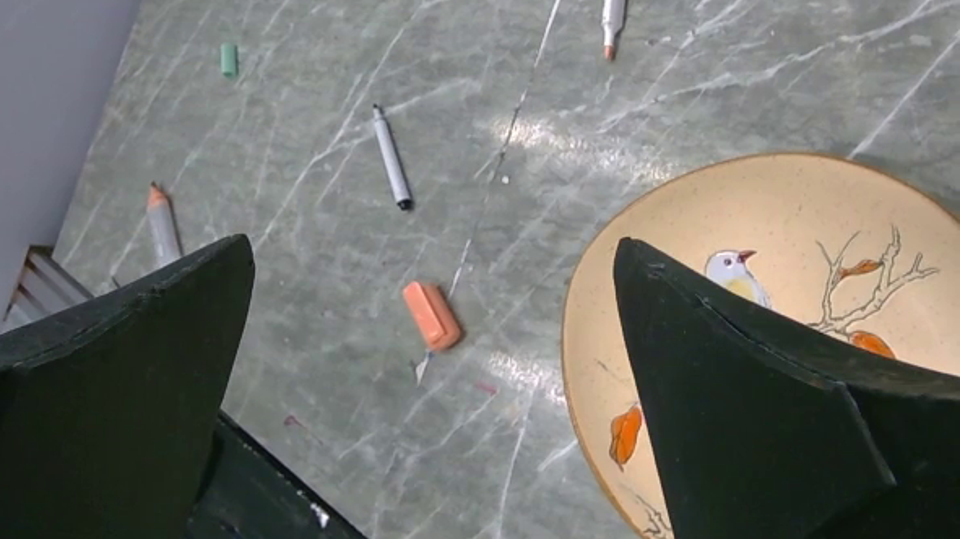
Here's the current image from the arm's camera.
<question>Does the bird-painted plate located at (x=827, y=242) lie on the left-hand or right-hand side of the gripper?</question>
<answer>right</answer>
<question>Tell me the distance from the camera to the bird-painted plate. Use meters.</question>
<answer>0.301 m</answer>
